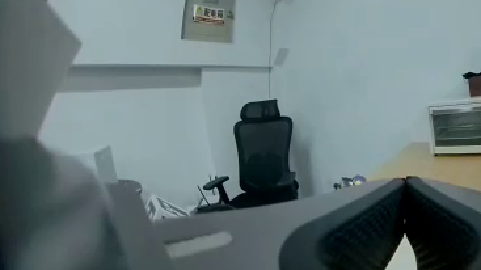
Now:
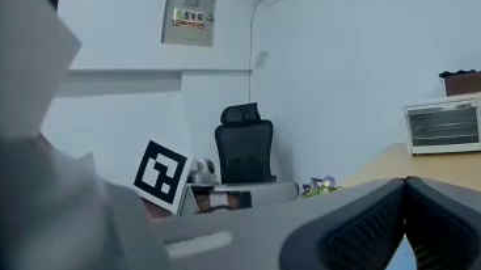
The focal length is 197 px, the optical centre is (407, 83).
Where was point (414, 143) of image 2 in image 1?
[437, 143]
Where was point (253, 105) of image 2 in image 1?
[273, 101]
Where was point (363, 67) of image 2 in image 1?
[384, 66]
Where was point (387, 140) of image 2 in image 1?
[407, 139]
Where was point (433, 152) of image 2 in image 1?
[455, 153]
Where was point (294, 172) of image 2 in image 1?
[312, 169]
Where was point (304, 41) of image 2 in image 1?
[325, 39]
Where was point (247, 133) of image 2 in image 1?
[266, 129]
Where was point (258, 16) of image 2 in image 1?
[278, 14]
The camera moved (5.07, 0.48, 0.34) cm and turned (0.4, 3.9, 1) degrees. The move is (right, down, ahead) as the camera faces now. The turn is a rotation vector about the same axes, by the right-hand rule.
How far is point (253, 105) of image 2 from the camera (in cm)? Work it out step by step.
Same point in image 1: (273, 101)
Lens distortion: too large to triangulate
Depth ≈ 132.0 cm
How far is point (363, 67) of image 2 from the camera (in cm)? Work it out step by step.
Same point in image 1: (384, 66)
Lens distortion: small
Without the rotation = (384, 66) rotated by (-0.4, -3.9, -1) degrees = (370, 68)
Parallax in x = 370 - 363 = 7 px, too small to triangulate
Depth ≈ 130.7 cm
